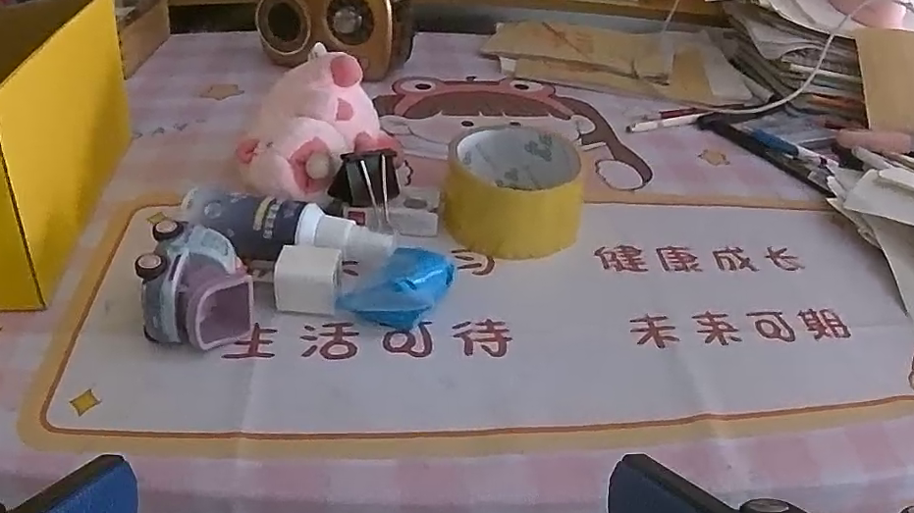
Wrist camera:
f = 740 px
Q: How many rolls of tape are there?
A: There is one roll of tape.
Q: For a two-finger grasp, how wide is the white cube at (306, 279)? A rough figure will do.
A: roughly 3 cm
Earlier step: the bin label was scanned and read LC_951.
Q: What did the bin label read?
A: The bin label read LC_951.
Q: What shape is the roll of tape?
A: A round ring
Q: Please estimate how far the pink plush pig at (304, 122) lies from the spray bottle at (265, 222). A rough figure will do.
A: Estimated: 6 cm.
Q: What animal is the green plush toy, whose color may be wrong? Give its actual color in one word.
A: Pink
